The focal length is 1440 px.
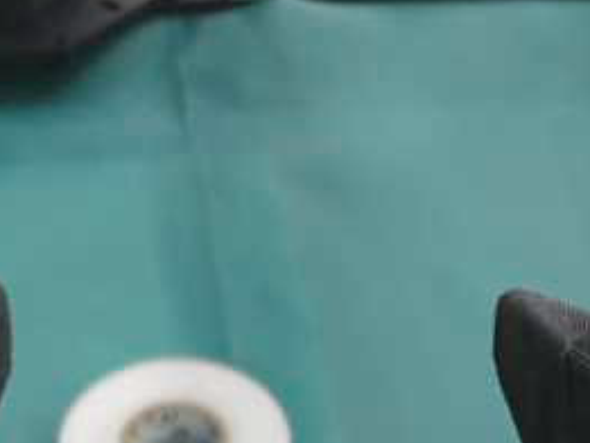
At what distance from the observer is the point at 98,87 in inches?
26.66

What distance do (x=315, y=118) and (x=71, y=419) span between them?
232mm

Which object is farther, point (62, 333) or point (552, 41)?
point (552, 41)

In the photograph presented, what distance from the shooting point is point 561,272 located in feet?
1.960

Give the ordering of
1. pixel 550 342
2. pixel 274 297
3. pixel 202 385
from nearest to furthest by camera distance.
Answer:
pixel 550 342 < pixel 202 385 < pixel 274 297

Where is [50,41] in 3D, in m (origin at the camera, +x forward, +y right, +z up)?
(0.673, -0.114, 0.084)

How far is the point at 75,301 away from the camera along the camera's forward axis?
22.25 inches

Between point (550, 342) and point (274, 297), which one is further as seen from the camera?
point (274, 297)

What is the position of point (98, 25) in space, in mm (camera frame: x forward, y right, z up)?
(686, -94, 93)

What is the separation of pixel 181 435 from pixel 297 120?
0.698 ft

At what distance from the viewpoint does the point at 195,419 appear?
49.3 centimetres

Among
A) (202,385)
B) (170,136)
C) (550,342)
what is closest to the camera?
(550,342)

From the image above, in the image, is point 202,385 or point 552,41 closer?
point 202,385

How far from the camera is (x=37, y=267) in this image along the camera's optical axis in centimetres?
57.9

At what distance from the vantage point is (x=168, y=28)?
715 millimetres

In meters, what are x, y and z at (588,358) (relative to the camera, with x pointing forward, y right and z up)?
(0.129, 0.026, -0.012)

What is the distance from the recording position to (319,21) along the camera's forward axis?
719mm

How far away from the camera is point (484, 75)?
70.3 cm

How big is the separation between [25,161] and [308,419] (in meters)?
0.193

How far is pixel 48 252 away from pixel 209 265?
0.218 ft

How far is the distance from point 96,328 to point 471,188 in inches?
7.21

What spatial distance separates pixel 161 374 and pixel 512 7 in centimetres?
34.0

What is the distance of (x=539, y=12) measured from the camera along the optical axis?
0.750 m
